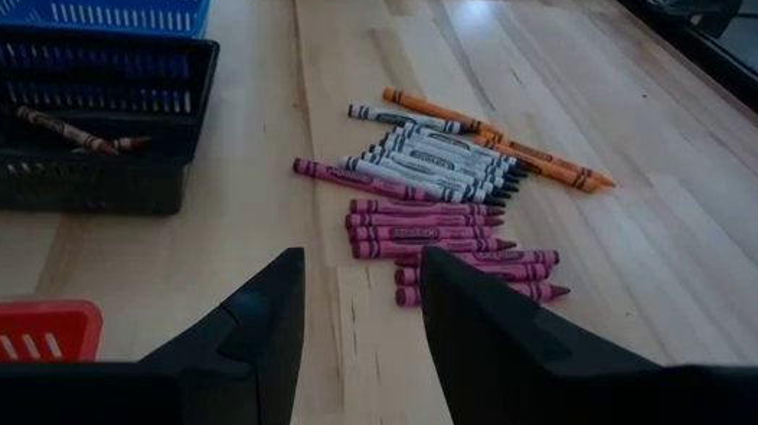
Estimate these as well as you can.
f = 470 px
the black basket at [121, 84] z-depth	29.3cm
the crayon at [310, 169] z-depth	28.3cm
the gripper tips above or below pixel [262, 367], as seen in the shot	above
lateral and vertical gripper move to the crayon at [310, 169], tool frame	1.5cm to the left / 3.4cm down
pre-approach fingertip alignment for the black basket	13.4cm to the left / 1.3cm up
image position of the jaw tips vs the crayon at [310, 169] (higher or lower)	lower
